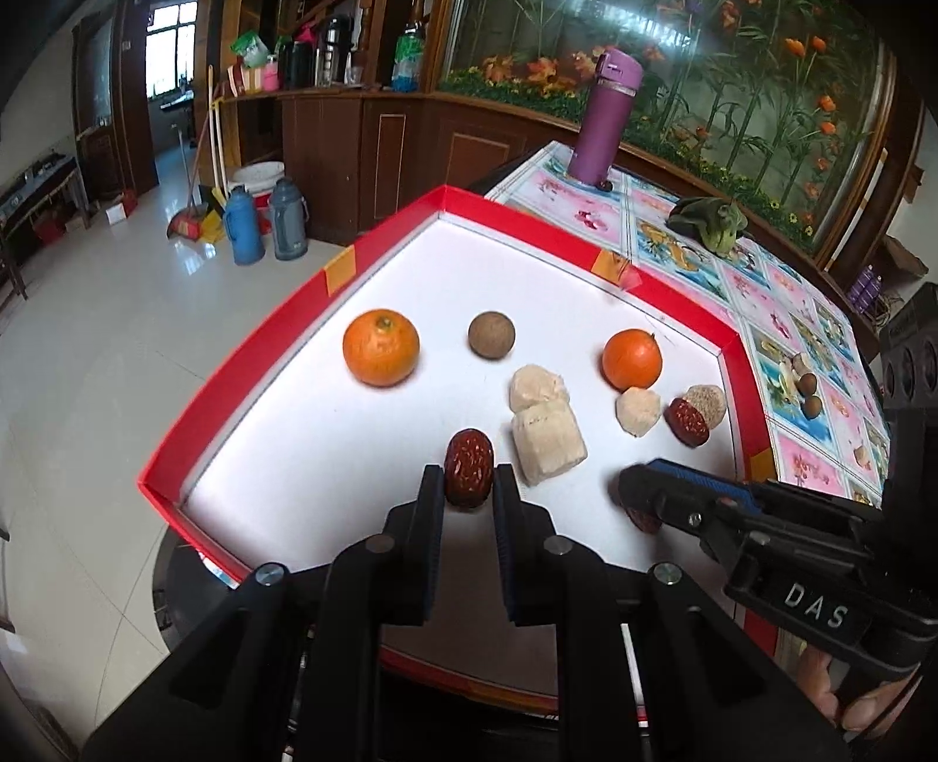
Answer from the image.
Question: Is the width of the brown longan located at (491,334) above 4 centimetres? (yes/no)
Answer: No.

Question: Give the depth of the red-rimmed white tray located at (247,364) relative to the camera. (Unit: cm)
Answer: 12.1 centimetres.

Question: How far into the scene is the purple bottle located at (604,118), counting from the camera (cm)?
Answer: 35.9 centimetres.

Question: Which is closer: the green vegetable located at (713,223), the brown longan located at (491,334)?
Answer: The brown longan.

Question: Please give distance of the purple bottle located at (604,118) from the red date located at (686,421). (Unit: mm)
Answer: 435 millimetres.

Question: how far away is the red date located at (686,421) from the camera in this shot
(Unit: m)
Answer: 0.162 metres.

